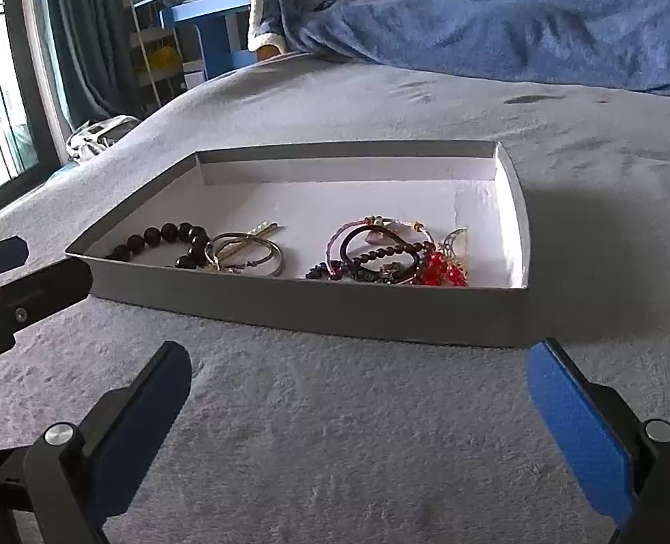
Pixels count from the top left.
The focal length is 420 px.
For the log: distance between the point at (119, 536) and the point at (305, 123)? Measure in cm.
It comes to 53.1 centimeters.
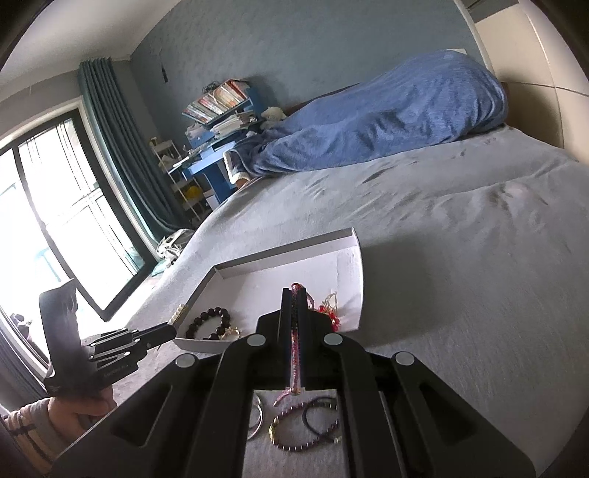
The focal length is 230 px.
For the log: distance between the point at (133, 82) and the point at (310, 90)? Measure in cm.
It comes to 205.8 centimeters.
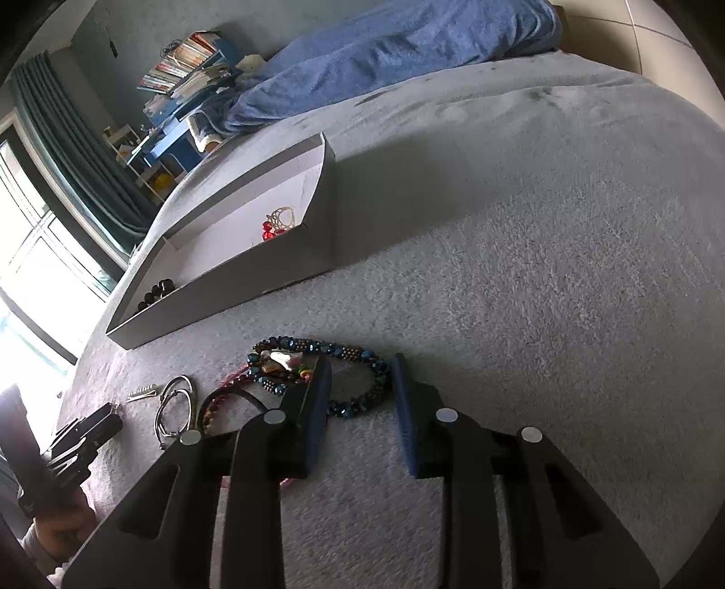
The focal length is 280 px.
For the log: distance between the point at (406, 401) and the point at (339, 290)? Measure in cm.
It comes to 8.5 centimeters.
